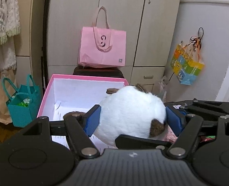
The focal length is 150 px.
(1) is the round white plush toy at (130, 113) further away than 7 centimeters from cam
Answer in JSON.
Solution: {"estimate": true}
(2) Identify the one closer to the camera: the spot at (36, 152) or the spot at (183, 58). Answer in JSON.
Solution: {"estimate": "spot at (36, 152)"}
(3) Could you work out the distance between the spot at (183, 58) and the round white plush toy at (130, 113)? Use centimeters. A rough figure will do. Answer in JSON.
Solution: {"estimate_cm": 98}
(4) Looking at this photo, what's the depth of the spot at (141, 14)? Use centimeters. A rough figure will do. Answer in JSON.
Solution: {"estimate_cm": 103}
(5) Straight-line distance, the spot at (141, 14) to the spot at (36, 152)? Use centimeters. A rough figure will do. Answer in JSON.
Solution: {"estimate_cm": 118}
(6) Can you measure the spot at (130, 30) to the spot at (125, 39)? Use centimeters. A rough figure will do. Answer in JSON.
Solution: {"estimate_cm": 13}
